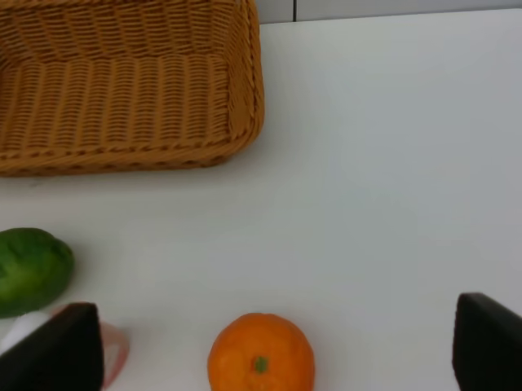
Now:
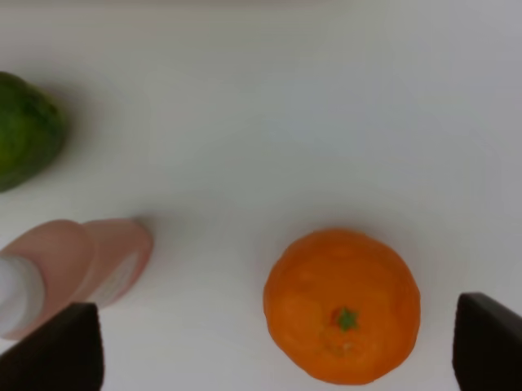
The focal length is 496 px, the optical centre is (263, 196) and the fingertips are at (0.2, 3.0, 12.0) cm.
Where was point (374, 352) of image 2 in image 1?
[281, 387]
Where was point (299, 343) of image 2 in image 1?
[230, 387]
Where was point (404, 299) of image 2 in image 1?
[299, 349]
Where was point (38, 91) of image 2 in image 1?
[61, 240]
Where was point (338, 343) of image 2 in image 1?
[256, 383]
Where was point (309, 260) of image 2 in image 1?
[235, 331]
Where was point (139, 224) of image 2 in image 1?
[121, 331]
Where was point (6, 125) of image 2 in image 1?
[40, 255]
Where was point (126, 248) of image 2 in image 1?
[111, 337]
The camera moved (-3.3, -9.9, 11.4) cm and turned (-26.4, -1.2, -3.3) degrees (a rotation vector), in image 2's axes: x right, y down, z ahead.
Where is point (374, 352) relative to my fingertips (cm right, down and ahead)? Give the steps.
Same point in image 1: (281, 387)
Lens distortion: small
With the camera's turn undone = (281, 387) rotated by (26.4, 1.2, 3.3) degrees = (286, 151)
Disparity in y = 151 - 352 = -201 px
Pixels from centre = 151 - 196 = -45 px
Depth = (focal length * move down - pixels from centre * move ahead) / disparity = (496 * (-9.9) - (-45) * 11.4) / (-201) = (-4910.4 - (-513)) / (-201) = -4397.4 / (-201) = 21.9 cm
Right of the camera = (x - centre x) * depth / focal length = (374 - 263) * 21.9 / 496 = 4.9 cm
Down from the camera = (y - centre y) * depth / focal length = (352 - 196) * 21.9 / 496 = 6.9 cm
From the fingertips = (right, down, depth) - fingertips = (4.9, 6.9, 21.9) - (0.2, 3.0, 12.0) = (4.7, 3.9, 9.9) cm
Between the fingers? no
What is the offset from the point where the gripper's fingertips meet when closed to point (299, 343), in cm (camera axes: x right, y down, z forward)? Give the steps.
Same point in image 1: (230, 387)
Lens distortion: small
With the camera's turn undone = (230, 387) rotated by (26.4, 1.2, 3.3) degrees = (238, 148)
Disparity in y = 148 - 343 = -195 px
Pixels from centre = 148 - 196 = -48 px
Depth = (focal length * move down - pixels from centre * move ahead) / disparity = (496 * (-9.9) - (-48) * 11.4) / (-195) = (-4910.4 - (-547.2)) / (-195) = -4363.2 / (-195) = 22.4 cm
Right of the camera = (x - centre x) * depth / focal length = (299 - 263) * 22.4 / 496 = 1.6 cm
Down from the camera = (y - centre y) * depth / focal length = (343 - 196) * 22.4 / 496 = 6.6 cm
From the fingertips = (right, down, depth) - fingertips = (1.6, 6.6, 22.4) - (0.2, 3.0, 12.0) = (1.4, 3.6, 10.4) cm
Between the fingers? no
